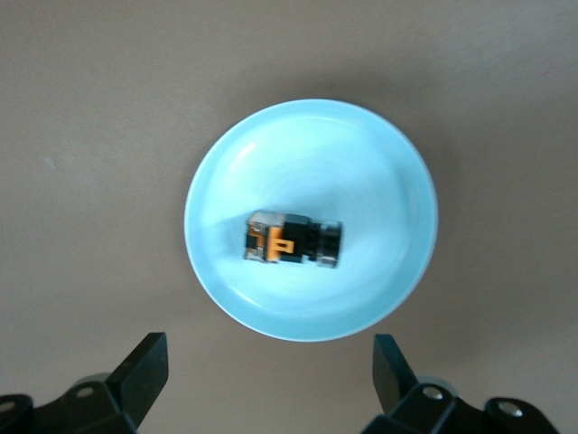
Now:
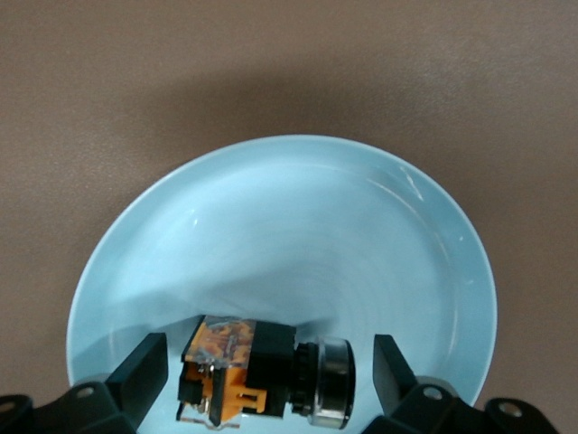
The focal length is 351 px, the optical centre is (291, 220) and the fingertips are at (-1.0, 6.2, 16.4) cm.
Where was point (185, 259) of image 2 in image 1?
[246, 176]
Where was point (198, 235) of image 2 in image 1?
[253, 161]
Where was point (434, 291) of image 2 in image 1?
[398, 198]
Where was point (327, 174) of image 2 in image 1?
[329, 123]
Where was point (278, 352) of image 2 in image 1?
[299, 223]
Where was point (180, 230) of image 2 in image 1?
[242, 158]
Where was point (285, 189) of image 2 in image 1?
[304, 133]
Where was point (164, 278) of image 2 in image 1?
[234, 187]
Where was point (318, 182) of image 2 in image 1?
[324, 128]
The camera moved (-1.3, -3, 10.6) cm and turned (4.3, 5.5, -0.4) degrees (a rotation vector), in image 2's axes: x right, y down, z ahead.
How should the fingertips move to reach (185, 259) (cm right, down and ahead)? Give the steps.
Match in image 1: (246, 176)
Lens distortion: small
Without the rotation = (246, 176) rotated by (-4.3, -5.5, 0.4) degrees = (212, 202)
Disparity in y = 202 - 259 = -57 px
Pixels from centre = 202 - 220 = -18 px
Depth = (focal length * move down - pixels from centre * move ahead) / disparity = (351 * (-3) - (-18) * 10.6) / (-57) = (-1053 - (-190.8)) / (-57) = -862.2 / (-57) = 15.1 cm
Right of the camera = (x - centre x) * depth / focal length = (185 - 291) * 15.1 / 351 = -4.6 cm
Down from the camera = (y - centre y) * depth / focal length = (259 - 220) * 15.1 / 351 = 1.7 cm
Offset = (right, down, depth) - fingertips = (-4.6, 1.7, 15.1) - (-1.0, 6.2, 16.4) = (-3.6, -4.5, -1.3) cm
Between the fingers? no
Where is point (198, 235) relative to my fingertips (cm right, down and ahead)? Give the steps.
Match in image 1: (253, 161)
Lens distortion: small
Without the rotation = (253, 161) rotated by (-4.3, -5.5, 0.4) degrees = (219, 187)
Disparity in y = 187 - 235 = -48 px
Pixels from centre = 187 - 220 = -33 px
Depth = (focal length * move down - pixels from centre * move ahead) / disparity = (351 * (-3) - (-33) * 10.6) / (-48) = (-1053 - (-349.8)) / (-48) = -703.2 / (-48) = 14.7 cm
Right of the camera = (x - centre x) * depth / focal length = (198 - 291) * 14.7 / 351 = -3.9 cm
Down from the camera = (y - centre y) * depth / focal length = (235 - 220) * 14.7 / 351 = 0.6 cm
Offset = (right, down, depth) - fingertips = (-3.9, 0.6, 14.7) - (-1.0, 6.2, 16.4) = (-2.9, -5.6, -1.7) cm
Between the fingers? no
